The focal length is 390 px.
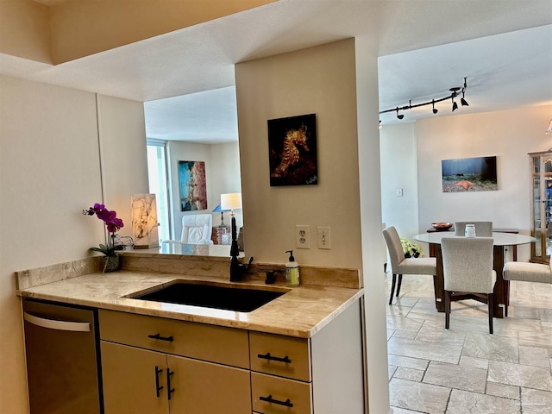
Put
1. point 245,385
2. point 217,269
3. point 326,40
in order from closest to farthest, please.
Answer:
point 245,385 < point 326,40 < point 217,269

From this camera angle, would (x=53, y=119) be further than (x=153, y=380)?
Yes

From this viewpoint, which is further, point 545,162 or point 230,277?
point 545,162

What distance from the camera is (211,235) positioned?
7.25 meters

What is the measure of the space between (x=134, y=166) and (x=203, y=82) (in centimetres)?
92

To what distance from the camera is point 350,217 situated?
6.52ft

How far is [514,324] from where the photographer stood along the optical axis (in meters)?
3.75

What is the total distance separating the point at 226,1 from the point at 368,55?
85 cm

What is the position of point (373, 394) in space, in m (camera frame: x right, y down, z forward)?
(0.51, 0.98, 2.07)

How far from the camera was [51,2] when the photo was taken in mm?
2109

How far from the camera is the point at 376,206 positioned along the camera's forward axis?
7.18 feet

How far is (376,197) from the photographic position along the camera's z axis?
2.19 meters

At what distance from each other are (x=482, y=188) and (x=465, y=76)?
106 inches

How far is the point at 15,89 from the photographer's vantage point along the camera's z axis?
2295 mm

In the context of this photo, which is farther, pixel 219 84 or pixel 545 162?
pixel 545 162

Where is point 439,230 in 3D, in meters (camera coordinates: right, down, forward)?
(2.33, 0.34, 5.61)

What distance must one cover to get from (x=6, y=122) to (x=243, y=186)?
1.40m

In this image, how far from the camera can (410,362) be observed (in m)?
3.06

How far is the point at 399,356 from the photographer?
10.4 feet

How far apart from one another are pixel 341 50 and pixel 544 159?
16.1 feet

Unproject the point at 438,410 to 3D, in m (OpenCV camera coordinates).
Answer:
(1.00, 1.25, 2.42)

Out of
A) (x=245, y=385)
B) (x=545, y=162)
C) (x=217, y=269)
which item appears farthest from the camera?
(x=545, y=162)

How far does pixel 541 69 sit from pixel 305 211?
3.03 m
